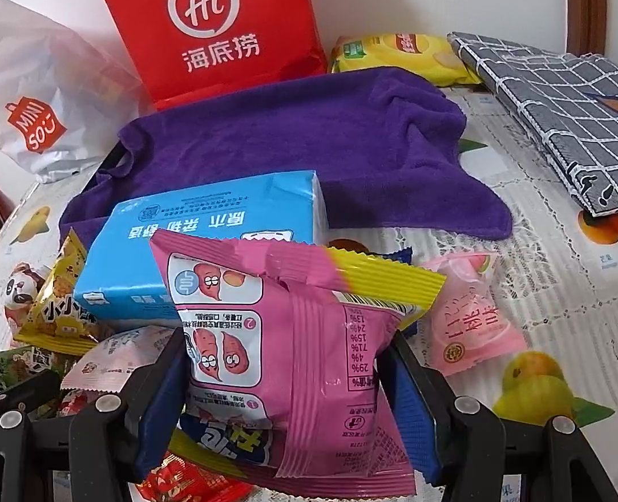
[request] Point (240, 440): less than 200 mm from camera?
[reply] Yes
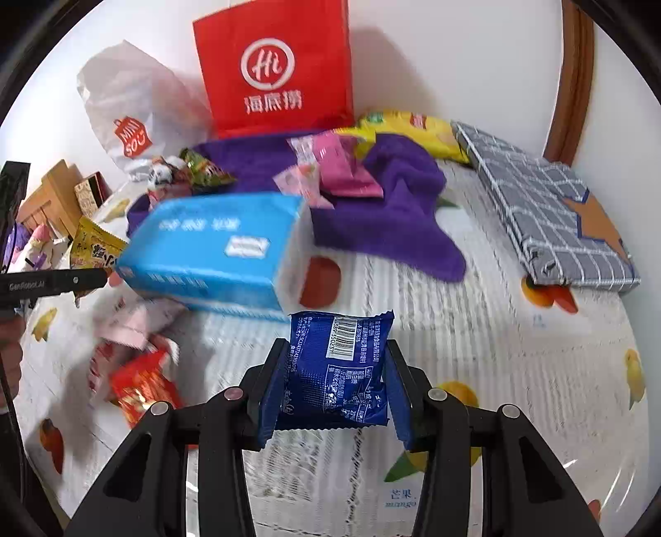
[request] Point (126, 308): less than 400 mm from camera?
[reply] Yes
